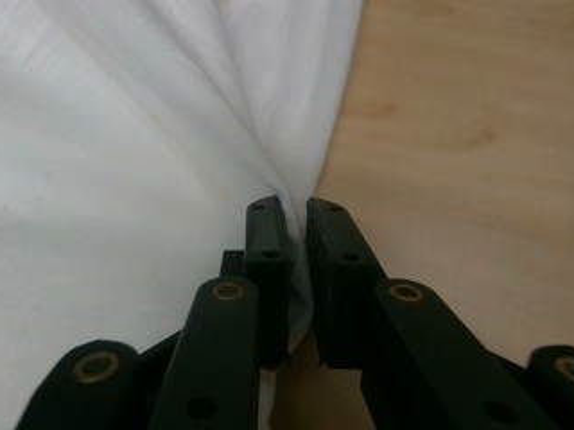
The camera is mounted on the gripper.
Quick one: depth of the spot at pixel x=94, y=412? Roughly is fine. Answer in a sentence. The spot at pixel x=94, y=412 sits 5 cm from the camera.
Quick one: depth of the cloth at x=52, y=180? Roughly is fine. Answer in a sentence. The cloth at x=52, y=180 sits 13 cm from the camera.
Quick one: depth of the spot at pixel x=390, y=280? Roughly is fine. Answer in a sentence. The spot at pixel x=390, y=280 sits 8 cm from the camera.
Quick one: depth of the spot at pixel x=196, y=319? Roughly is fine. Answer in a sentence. The spot at pixel x=196, y=319 sits 6 cm from the camera.
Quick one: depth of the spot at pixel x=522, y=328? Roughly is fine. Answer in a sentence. The spot at pixel x=522, y=328 sits 12 cm from the camera.
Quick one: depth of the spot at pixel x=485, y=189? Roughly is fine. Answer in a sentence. The spot at pixel x=485, y=189 sits 14 cm from the camera.
